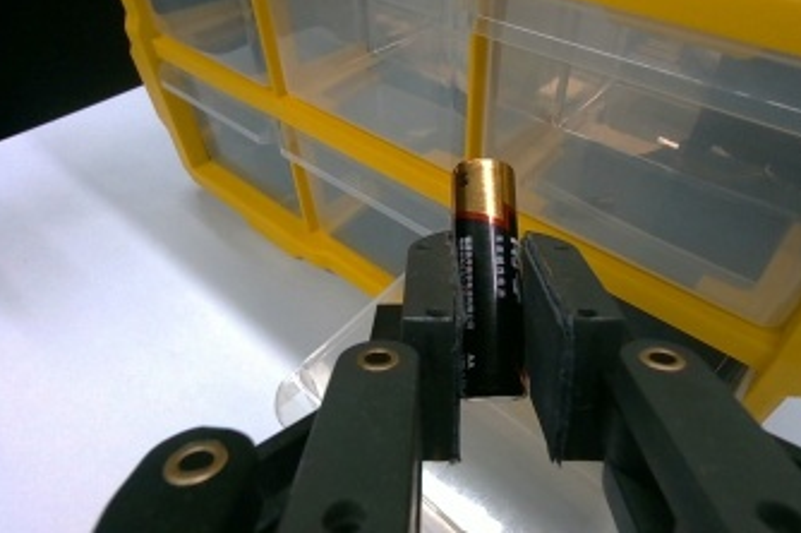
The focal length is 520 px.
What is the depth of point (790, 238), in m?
0.14
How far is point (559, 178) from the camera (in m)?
0.18
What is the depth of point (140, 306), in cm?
32.1
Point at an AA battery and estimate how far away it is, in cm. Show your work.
Pixel: (483, 176)
Opposite edges: (481, 159), (494, 394)
Size in the image = √((494 - 481)² + (394 - 159)²) = 235 px
Real size ≈ 4.3 cm
Depth = focal length · real size / size in the image = 520 · 4.3 / 235 = 9.5 cm
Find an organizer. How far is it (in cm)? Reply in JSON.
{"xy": [711, 104], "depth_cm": 12.0}
